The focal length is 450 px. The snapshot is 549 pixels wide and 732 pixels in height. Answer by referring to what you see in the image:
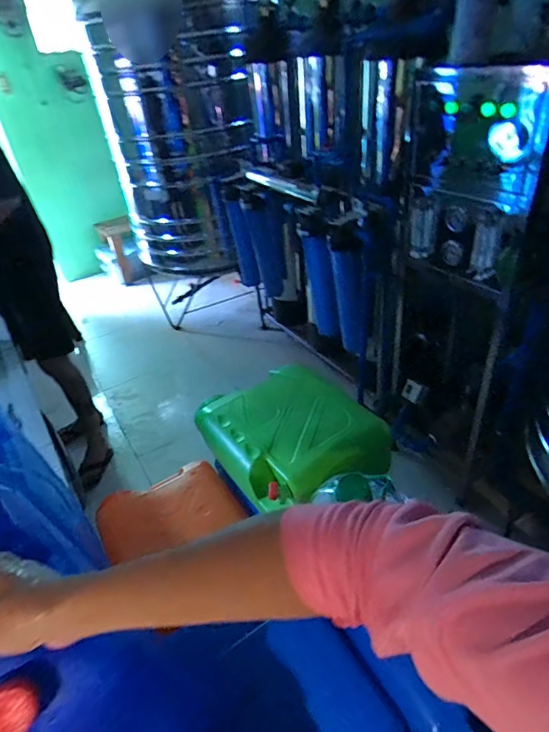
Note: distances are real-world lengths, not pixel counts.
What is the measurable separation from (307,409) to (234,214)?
1.53 metres

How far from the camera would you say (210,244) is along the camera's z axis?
280.0cm

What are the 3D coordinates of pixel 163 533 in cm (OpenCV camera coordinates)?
(-28.5, 43.1, 116.0)

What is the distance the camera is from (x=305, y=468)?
93.8cm

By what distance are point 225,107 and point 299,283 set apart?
1040mm

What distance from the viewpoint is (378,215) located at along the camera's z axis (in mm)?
1549

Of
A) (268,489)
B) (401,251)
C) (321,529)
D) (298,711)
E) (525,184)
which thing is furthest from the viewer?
(401,251)

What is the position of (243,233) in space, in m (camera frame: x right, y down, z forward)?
(-0.155, -0.671, 2.287)

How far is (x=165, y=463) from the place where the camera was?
2.02 m

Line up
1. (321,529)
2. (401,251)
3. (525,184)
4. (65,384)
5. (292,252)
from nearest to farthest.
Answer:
1. (321,529)
2. (525,184)
3. (401,251)
4. (65,384)
5. (292,252)

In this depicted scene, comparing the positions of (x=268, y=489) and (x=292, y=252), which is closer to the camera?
(x=268, y=489)

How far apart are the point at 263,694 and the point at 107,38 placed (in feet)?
9.04

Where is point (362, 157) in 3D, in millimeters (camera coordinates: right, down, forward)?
(324, -768, 1658)

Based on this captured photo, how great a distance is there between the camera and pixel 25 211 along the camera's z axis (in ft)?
5.45

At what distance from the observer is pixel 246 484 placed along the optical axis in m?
1.01

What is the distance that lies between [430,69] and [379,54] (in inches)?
9.89

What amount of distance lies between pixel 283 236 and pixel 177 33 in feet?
3.68

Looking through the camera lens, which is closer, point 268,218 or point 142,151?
point 268,218

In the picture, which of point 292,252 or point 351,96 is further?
point 292,252

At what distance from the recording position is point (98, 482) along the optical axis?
2074mm

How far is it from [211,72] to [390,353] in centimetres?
180.3

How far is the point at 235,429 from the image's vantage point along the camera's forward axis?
1.05 metres

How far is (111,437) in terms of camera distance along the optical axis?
2256mm
